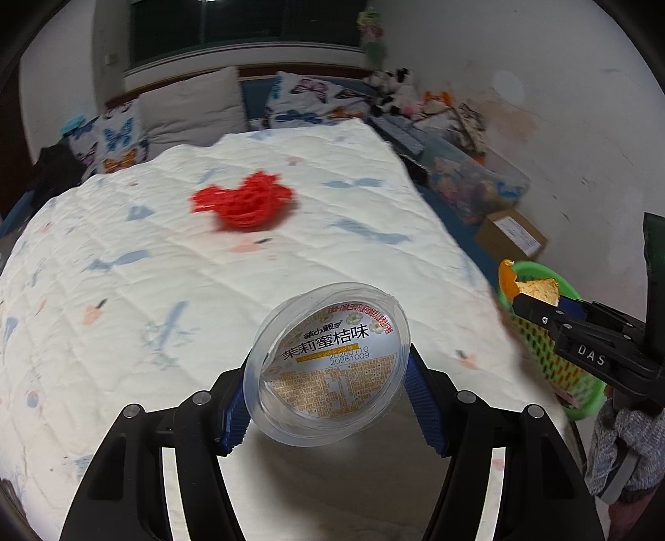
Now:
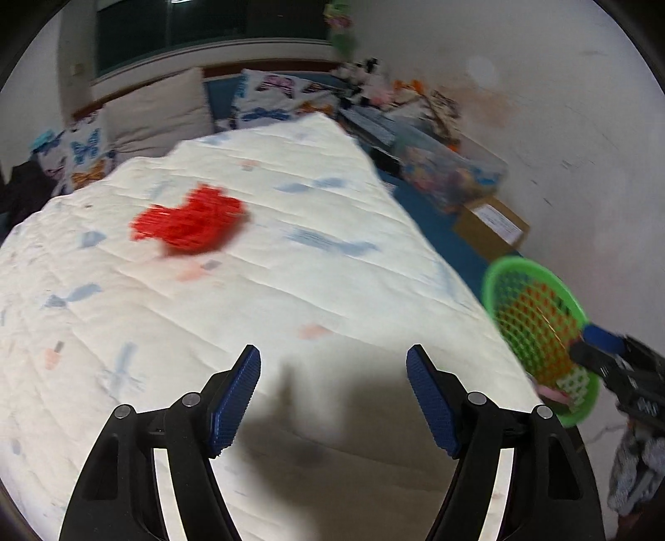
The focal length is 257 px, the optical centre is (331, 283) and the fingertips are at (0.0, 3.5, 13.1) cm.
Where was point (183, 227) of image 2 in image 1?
[240, 205]
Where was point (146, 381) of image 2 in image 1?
[198, 334]
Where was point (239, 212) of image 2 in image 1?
[289, 198]
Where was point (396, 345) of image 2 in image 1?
[425, 319]
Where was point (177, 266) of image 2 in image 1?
[230, 239]
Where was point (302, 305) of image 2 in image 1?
[345, 279]
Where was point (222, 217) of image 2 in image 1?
[275, 201]
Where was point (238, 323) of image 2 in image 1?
[289, 289]
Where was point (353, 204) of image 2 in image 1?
[388, 201]
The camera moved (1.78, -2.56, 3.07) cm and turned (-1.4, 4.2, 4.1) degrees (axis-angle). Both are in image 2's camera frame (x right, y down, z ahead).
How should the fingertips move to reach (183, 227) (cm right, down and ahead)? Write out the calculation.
Match in image 1: (240, 205)
Lens distortion: too large to triangulate
Depth by eye ≈ 18.3 cm
Right of the camera ≈ -12.3 cm
Down from the camera ≈ -4.6 cm
From the fingertips = (right, down, depth) - fingertips = (-12.3, -4.6, 18.3) - (0.0, 3.5, 13.1) = (-12.3, -8.1, 5.2) cm
Between the fingers? no
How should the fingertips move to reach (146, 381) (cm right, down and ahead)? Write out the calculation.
Match in image 1: (198, 334)
Lens distortion: too large to triangulate
Depth by eye ≈ 13.6 cm
Right of the camera ≈ -13.0 cm
Down from the camera ≈ 6.9 cm
From the fingertips = (right, down, depth) - fingertips = (-13.0, 6.9, 13.6) - (0.0, 3.5, 13.1) = (-13.0, 3.4, 0.5) cm
Between the fingers? no
